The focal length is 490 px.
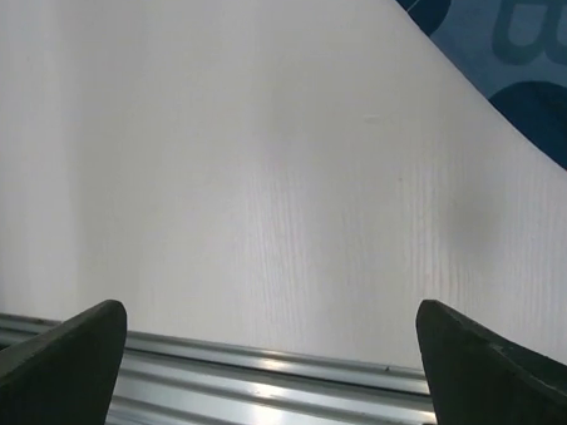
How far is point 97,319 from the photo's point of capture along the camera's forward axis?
123 mm

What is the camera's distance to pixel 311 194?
357mm

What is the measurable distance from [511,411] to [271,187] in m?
0.29

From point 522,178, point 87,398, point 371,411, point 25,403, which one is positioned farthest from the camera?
point 371,411

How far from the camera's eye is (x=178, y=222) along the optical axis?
1.377 ft

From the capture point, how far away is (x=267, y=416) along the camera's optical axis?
1.295 feet

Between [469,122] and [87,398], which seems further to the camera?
[469,122]

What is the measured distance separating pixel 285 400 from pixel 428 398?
115 mm

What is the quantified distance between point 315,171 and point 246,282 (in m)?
0.11

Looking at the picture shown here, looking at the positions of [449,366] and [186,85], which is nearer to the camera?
[449,366]

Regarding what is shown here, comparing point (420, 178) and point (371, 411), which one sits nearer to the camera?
point (420, 178)

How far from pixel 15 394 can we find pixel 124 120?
1.251ft

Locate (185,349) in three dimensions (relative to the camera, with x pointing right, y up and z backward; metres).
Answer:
(-0.088, -0.122, -0.431)

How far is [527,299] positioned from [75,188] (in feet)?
1.32

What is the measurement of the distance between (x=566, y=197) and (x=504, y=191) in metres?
0.03

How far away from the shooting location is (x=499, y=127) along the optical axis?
11.60 inches

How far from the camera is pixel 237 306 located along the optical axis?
397 millimetres

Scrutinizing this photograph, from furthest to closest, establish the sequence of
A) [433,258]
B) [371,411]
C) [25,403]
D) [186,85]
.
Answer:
1. [186,85]
2. [371,411]
3. [433,258]
4. [25,403]

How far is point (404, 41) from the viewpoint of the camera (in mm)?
318

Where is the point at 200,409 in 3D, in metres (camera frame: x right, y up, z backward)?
(-0.074, -0.176, -0.429)

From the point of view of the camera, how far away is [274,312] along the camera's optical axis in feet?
1.25

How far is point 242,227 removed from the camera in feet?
1.28

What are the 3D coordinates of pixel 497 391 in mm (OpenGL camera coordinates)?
(42, -35, -95)
